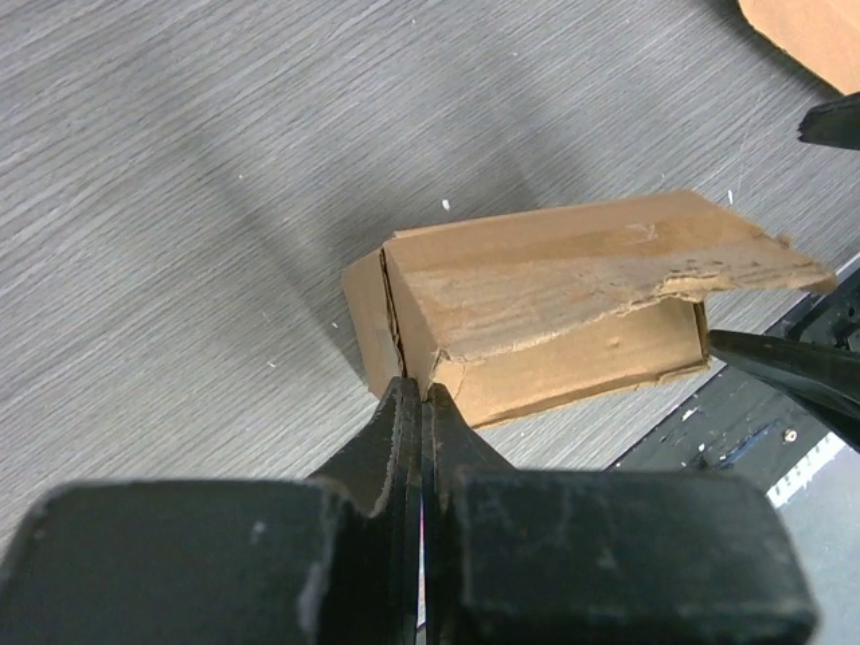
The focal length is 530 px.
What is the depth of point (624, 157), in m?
0.291
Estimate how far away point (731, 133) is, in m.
0.313
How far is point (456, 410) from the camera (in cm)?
11.3
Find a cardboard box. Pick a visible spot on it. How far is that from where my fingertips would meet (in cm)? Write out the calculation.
Where the fingertips would meet: pixel (419, 390), depth ≈ 14.9 cm
Cardboard box: pixel (542, 309), depth ≈ 12.4 cm
Forward = object depth - fingertip depth = 12.4 - 14.9 = -2.5 cm
Right of the fingertips ≈ 2.9 cm
Down from the fingertips ≈ -2.2 cm
Straight-line distance = √(forward² + right² + down²) = √((-2.5)² + 2.9² + (-2.2)²) = 4.4 cm
